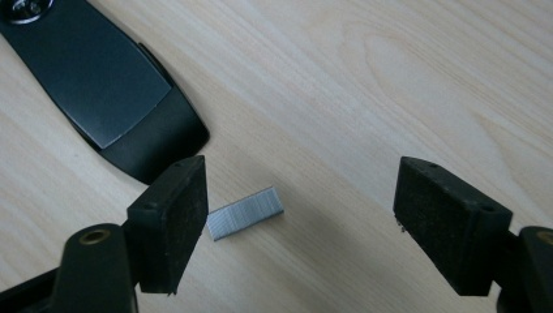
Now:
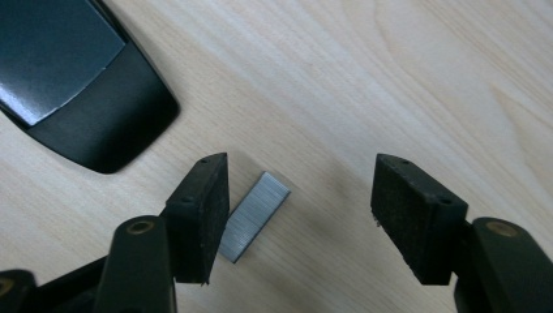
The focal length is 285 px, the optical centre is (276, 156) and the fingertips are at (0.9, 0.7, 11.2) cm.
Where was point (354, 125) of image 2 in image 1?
[351, 147]
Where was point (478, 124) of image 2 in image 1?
[463, 145]
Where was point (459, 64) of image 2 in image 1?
[442, 95]
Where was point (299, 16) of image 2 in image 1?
[303, 62]
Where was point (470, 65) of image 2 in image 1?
[452, 95]
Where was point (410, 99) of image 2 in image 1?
[400, 125]
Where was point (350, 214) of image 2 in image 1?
[350, 223]
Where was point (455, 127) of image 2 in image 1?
[443, 147]
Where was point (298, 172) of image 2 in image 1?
[304, 187]
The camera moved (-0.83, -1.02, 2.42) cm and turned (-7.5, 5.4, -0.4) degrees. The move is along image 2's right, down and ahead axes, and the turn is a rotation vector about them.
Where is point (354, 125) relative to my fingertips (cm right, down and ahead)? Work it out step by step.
In image 1: (351, 147)
Lens distortion: small
Without the rotation = (351, 147) rotated by (7.5, -5.4, 0.4) degrees = (324, 110)
Parallax in x = 324 - 354 = -30 px
Pixels from centre = 324 - 276 = 48 px
Depth = (focal length * move right - pixels from centre * move ahead) / parallax = (285 * (-0.83) - 48 * 2.42) / (-30) = (-236.55 - 116.16) / (-30) = -352.71 / (-30) = 11.8 cm
Right of the camera = (x - centre x) * depth / focal length = (354 - 276) * 11.8 / 285 = 3.2 cm
Down from the camera = (y - centre y) * depth / focal length = (125 - 156) * 11.8 / 285 = -1.3 cm
From the fingertips = (right, down, depth) - fingertips = (3.2, -1.3, 11.8) - (0.9, 0.7, 11.2) = (2.3, -2.0, 0.6) cm
Between the fingers? maybe
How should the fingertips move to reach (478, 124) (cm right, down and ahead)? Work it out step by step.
In image 1: (463, 145)
Lens distortion: small
Without the rotation = (463, 145) rotated by (7.5, -5.4, 0.4) degrees = (429, 110)
Parallax in x = 429 - 478 = -49 px
Pixels from centre = 429 - 276 = 153 px
Depth = (focal length * move right - pixels from centre * move ahead) / parallax = (285 * (-0.83) - 153 * 2.42) / (-49) = (-236.55 - 370.26) / (-49) = -606.81 / (-49) = 12.4 cm
Right of the camera = (x - centre x) * depth / focal length = (478 - 276) * 12.4 / 285 = 8.8 cm
Down from the camera = (y - centre y) * depth / focal length = (124 - 156) * 12.4 / 285 = -1.4 cm
From the fingertips = (right, down, depth) - fingertips = (8.8, -1.4, 12.4) - (0.9, 0.7, 11.2) = (7.9, -2.1, 1.2) cm
Between the fingers? no
